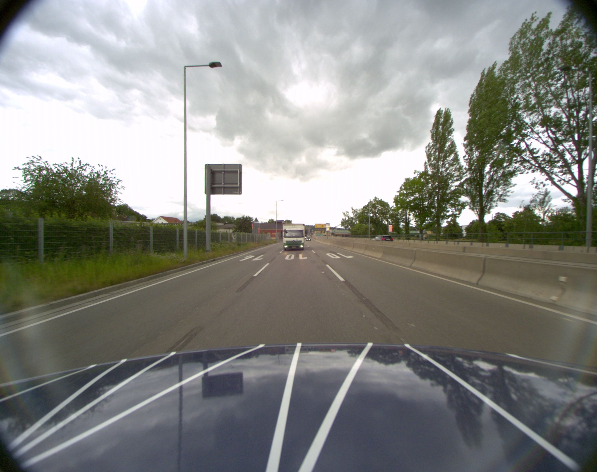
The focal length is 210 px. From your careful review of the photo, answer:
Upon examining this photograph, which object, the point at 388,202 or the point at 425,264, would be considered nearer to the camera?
the point at 425,264

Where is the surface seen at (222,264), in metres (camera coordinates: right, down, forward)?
(-4.86, 1.63, 13.12)

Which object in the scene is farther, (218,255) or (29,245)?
(218,255)

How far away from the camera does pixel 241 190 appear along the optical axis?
1713cm

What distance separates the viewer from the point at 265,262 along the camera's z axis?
13836mm

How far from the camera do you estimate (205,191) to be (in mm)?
17069

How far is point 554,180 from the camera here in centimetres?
1875

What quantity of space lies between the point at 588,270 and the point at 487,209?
2482 cm

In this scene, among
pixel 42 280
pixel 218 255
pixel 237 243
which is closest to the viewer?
pixel 42 280

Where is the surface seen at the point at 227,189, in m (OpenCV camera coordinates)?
(-5.91, -4.02, 17.15)

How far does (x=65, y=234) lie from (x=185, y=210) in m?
4.76

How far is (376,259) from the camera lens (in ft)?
42.8

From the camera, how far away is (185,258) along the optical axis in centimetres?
1190

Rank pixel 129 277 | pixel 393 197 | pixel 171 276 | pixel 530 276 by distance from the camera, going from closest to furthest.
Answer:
pixel 530 276, pixel 129 277, pixel 171 276, pixel 393 197

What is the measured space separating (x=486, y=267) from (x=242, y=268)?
32.5 feet

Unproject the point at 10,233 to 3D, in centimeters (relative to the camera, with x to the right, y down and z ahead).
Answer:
(-976, -18, 707)

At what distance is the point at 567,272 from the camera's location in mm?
4206

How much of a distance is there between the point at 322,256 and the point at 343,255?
160cm

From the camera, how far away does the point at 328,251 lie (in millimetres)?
20536

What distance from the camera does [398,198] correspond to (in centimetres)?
3714

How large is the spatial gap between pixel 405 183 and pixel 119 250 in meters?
39.1

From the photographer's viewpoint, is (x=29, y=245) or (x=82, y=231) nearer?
(x=29, y=245)

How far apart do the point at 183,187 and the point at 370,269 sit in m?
11.0
